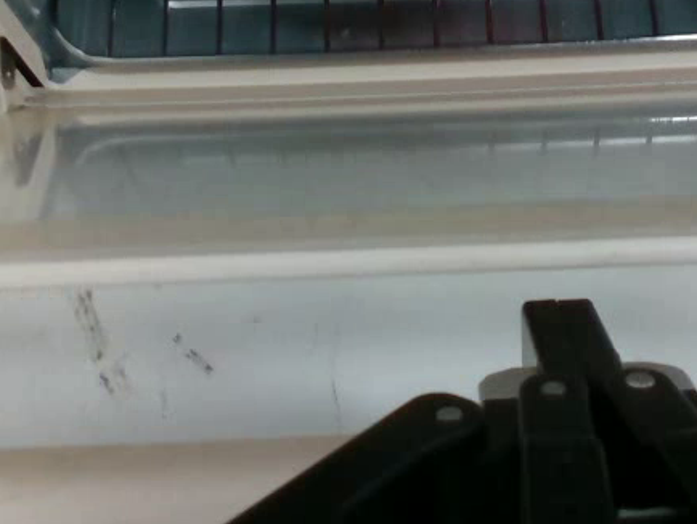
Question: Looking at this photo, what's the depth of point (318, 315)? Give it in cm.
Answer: About 43.6 cm.

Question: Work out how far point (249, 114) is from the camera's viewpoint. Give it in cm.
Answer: About 42.5 cm.

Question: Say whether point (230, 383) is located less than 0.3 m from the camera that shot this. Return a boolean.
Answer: False

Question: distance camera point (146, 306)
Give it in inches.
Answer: About 17.5 in.

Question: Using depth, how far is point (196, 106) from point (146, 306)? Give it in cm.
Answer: About 9.3 cm.

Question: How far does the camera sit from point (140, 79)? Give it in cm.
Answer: About 42.2 cm.

